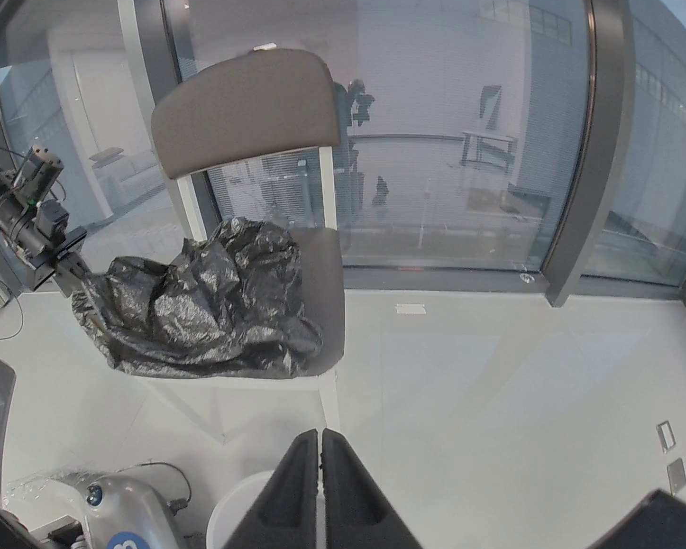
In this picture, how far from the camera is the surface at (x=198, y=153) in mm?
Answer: About 437 mm
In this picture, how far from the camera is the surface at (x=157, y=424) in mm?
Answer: About 549 mm
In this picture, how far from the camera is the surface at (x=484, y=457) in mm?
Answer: About 483 mm
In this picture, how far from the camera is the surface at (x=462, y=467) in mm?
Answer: About 471 mm
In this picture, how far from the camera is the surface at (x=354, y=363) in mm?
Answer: About 750 mm
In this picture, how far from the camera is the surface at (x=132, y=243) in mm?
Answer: About 1054 mm
